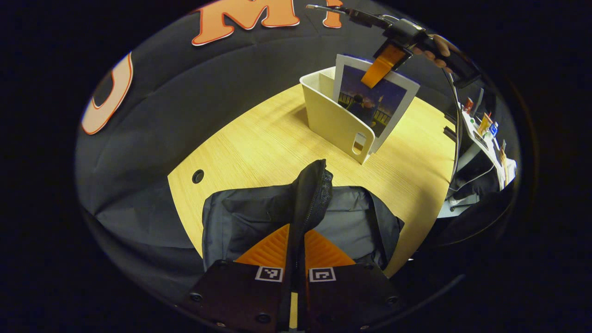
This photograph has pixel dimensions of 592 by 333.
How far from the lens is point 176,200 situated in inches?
15.57

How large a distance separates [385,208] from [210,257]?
15.69 inches

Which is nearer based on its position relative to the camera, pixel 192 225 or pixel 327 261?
pixel 327 261

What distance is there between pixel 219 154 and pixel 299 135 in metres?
0.283

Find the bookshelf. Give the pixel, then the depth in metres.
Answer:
(333, 120), 0.338 metres

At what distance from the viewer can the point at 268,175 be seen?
15.69 inches

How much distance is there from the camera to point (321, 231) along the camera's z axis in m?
0.280

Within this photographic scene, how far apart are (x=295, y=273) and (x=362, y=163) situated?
0.359 meters

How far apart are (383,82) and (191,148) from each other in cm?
64.0

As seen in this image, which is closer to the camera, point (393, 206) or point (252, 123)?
point (393, 206)

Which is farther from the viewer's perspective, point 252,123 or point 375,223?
point 252,123

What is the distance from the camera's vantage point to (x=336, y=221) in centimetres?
28.7

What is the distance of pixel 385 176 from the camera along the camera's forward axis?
347 mm

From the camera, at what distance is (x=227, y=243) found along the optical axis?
24.9cm

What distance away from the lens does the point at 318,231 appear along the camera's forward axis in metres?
0.281

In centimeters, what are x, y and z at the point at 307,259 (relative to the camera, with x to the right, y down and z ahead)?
(0.8, 6.9, 8.3)

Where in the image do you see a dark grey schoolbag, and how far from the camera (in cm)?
(259,217), 28.4 cm

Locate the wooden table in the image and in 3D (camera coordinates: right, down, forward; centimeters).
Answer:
[259,138], at (-11.9, -11.5, 47.4)

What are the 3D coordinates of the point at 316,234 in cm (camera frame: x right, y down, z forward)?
(1.9, 6.6, 11.9)

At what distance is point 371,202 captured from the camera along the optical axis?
0.951 ft
